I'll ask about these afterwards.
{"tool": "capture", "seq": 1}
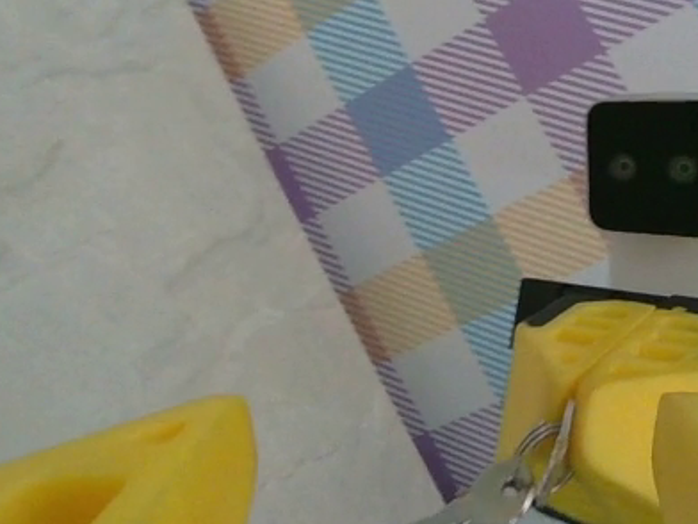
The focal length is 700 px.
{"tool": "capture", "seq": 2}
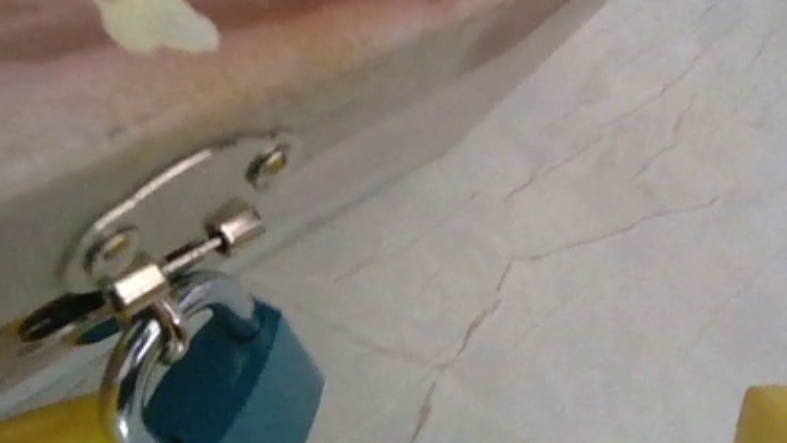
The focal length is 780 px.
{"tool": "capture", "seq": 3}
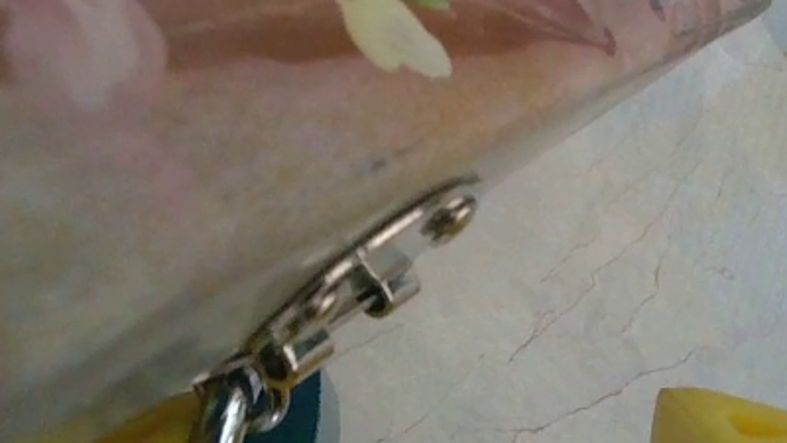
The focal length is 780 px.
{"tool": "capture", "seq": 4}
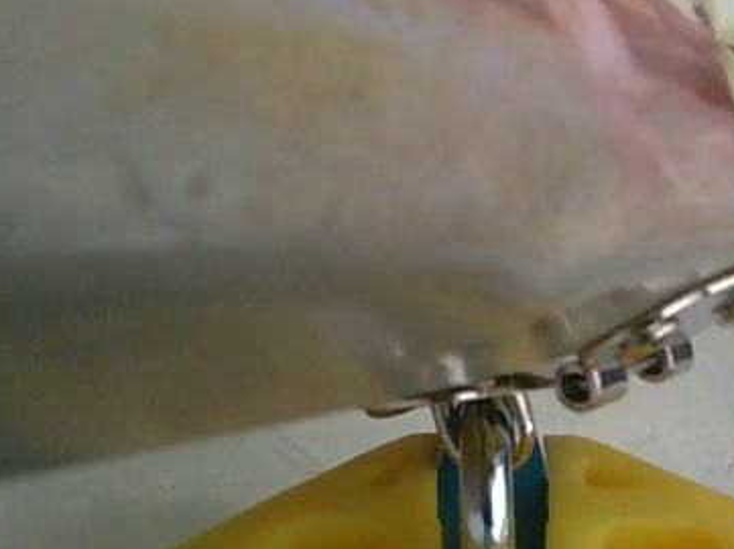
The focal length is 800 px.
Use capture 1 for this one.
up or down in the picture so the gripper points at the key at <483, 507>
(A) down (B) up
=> (A)
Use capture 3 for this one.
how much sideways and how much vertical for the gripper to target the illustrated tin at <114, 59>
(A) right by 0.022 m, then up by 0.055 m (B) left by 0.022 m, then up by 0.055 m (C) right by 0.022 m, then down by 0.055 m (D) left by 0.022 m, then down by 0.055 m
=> (B)
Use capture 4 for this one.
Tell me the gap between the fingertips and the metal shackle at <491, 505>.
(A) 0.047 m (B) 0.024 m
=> (B)
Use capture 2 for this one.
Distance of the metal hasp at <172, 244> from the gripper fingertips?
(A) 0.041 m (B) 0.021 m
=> (A)
